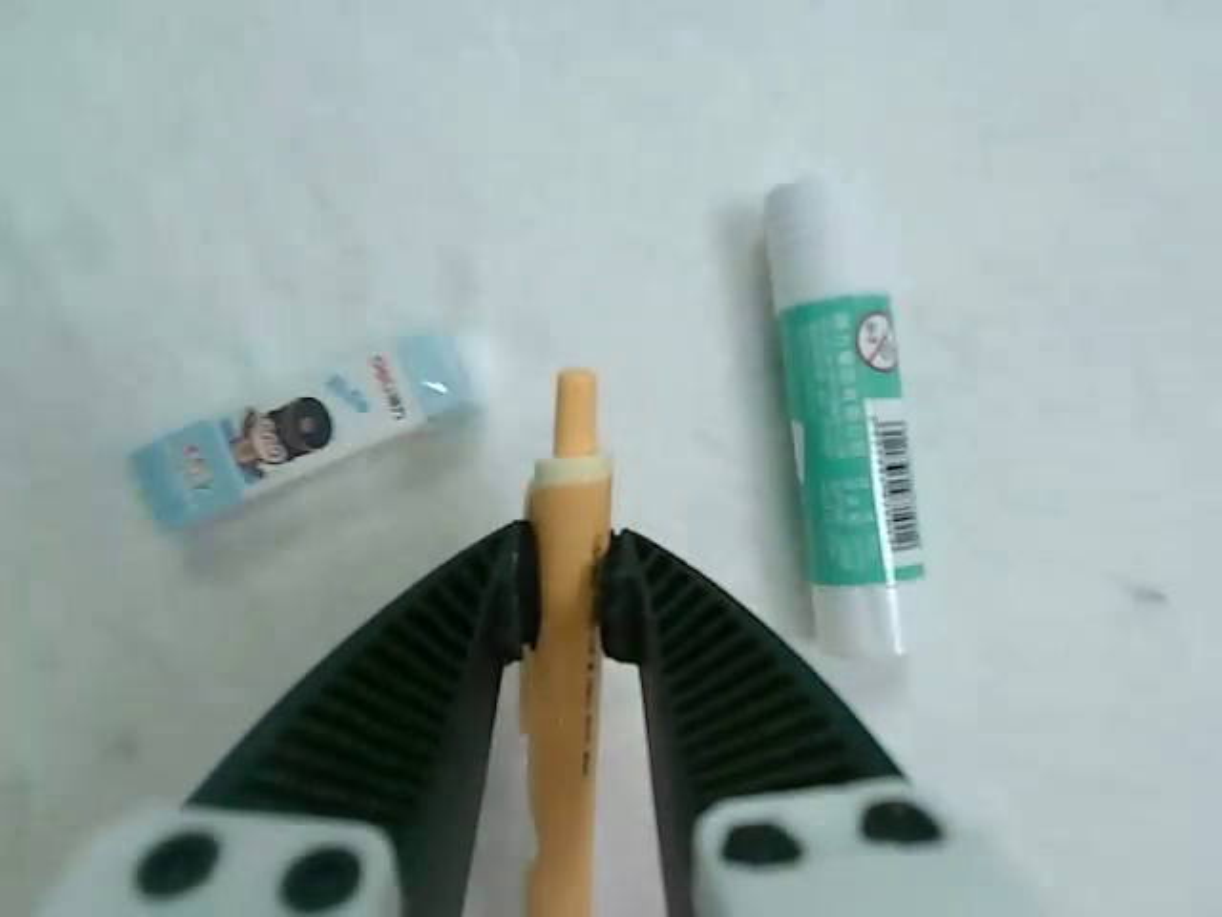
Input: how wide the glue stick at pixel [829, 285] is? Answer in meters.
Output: Approx. 0.020 m
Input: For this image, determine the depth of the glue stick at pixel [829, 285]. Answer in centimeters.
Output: Approx. 16.3 cm
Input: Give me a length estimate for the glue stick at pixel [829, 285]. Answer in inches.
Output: Approx. 3.6 in
